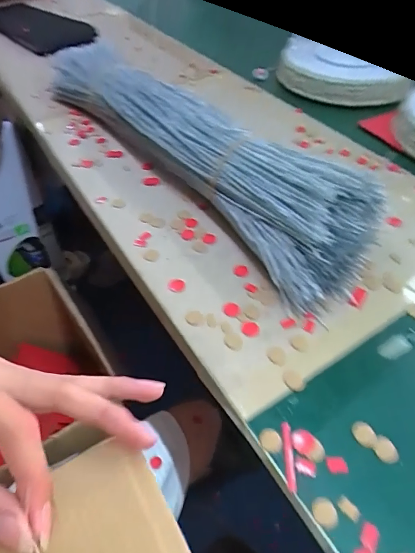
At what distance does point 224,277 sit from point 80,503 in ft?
0.68

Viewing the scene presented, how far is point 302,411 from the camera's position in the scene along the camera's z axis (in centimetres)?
26.2

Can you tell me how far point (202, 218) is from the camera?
0.39m

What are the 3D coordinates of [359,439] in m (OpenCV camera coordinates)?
(0.099, 0.107, 0.249)

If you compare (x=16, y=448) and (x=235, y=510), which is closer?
(x=16, y=448)

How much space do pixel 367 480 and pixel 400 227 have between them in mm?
248

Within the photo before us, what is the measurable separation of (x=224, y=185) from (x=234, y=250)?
61mm

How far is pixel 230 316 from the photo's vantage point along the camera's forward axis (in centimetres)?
31.4

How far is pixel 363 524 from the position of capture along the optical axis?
0.719ft

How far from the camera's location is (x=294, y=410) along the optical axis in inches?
10.32

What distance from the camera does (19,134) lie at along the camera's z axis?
0.71 metres

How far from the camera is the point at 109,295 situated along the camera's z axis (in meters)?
1.31

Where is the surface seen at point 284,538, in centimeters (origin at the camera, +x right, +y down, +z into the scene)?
(16.1, 55.3, 80.6)

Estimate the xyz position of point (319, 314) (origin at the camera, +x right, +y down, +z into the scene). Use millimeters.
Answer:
(90, 30, 308)

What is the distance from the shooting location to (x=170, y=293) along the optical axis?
0.33 m

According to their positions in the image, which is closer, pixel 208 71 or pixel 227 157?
pixel 227 157

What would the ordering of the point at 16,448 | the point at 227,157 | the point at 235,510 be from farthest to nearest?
the point at 235,510
the point at 227,157
the point at 16,448

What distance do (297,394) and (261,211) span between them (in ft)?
0.51

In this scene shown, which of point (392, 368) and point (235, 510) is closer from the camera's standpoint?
point (392, 368)

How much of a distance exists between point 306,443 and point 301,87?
1.774 ft

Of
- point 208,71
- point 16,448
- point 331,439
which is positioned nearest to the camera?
point 16,448

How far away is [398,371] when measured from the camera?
11.08 inches

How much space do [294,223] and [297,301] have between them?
0.208 ft
